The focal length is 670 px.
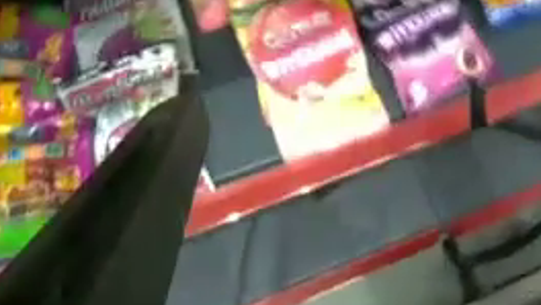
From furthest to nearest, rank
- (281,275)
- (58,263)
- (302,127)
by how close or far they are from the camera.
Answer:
(281,275)
(302,127)
(58,263)

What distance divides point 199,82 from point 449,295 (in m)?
0.62

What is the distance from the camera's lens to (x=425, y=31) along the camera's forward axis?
0.68m

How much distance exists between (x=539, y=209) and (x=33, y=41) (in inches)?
32.68

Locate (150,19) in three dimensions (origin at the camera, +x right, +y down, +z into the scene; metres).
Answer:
(-0.113, -0.131, 0.707)

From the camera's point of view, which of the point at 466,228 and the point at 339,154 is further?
the point at 466,228

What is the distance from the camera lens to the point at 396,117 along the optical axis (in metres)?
0.67

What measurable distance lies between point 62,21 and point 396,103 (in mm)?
338

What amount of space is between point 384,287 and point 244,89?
54.8 centimetres

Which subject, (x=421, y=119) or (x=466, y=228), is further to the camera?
(x=466, y=228)

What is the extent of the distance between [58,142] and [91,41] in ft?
0.35

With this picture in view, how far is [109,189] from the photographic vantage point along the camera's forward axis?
0.10 m

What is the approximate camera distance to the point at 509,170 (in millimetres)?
1049

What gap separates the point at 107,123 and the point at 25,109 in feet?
0.26

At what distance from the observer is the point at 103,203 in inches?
4.05

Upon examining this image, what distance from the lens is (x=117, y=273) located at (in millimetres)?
96

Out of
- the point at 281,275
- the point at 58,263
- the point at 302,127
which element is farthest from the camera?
the point at 281,275

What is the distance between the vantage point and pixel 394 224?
3.388 feet

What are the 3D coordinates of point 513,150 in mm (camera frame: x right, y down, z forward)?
(397, -2, 1057)

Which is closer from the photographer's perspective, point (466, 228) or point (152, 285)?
point (152, 285)

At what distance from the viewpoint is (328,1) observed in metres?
0.67

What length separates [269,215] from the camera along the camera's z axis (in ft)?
3.42

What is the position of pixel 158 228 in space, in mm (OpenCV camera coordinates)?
(-16, 12, 109)
